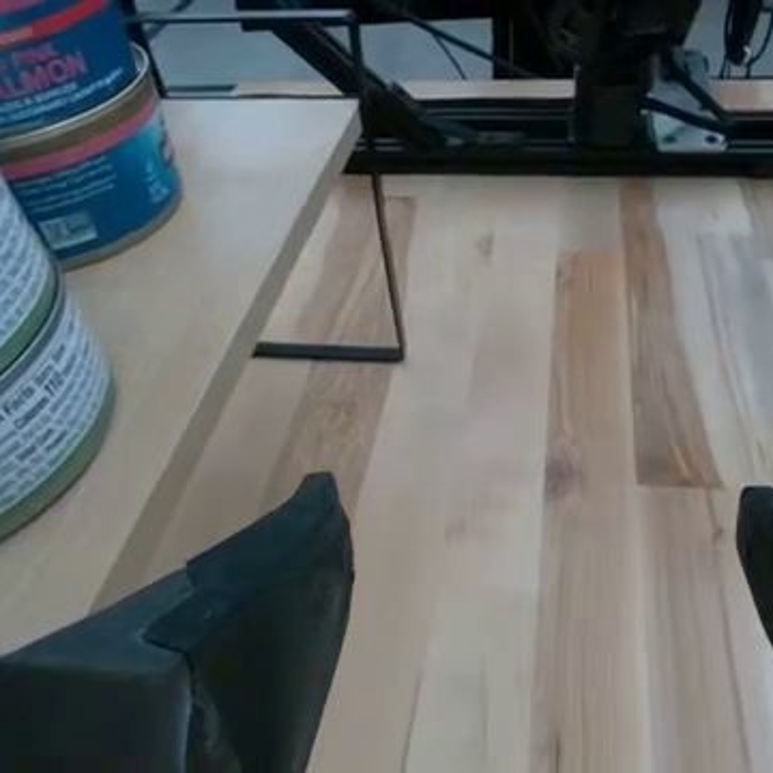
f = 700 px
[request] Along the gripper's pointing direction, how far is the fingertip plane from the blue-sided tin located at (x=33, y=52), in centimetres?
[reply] 10.4 centimetres
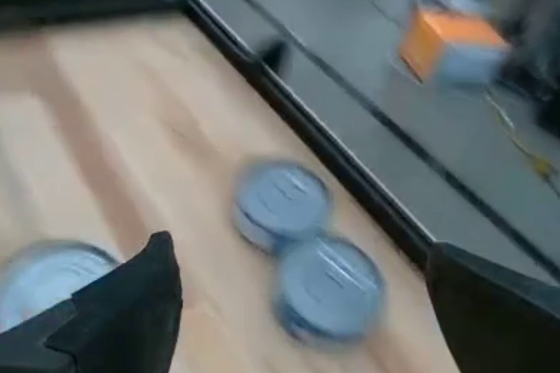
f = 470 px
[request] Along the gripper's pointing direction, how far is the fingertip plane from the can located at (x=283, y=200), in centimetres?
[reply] 27.2 centimetres
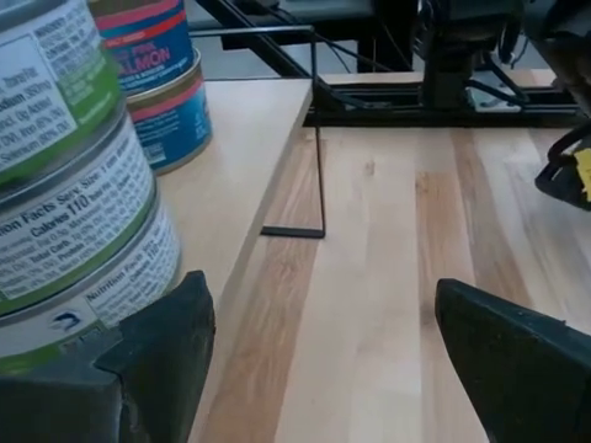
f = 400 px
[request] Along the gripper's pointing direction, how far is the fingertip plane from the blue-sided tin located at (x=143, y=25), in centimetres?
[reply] 9.0 centimetres
